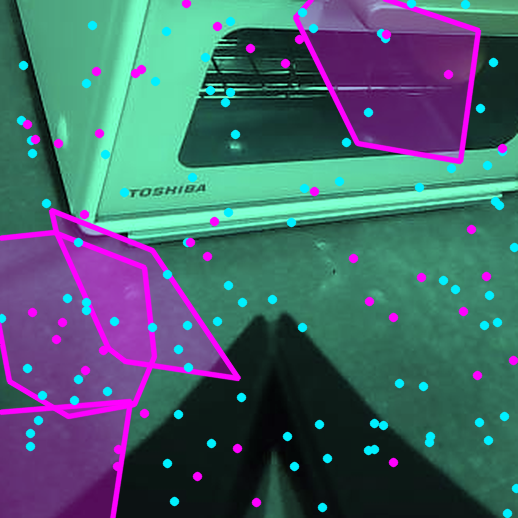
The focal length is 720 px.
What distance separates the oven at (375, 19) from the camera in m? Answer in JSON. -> {"answer_m": 0.275}
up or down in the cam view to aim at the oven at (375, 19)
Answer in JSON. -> {"answer": "up"}
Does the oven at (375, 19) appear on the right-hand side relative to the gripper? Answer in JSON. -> {"answer": true}
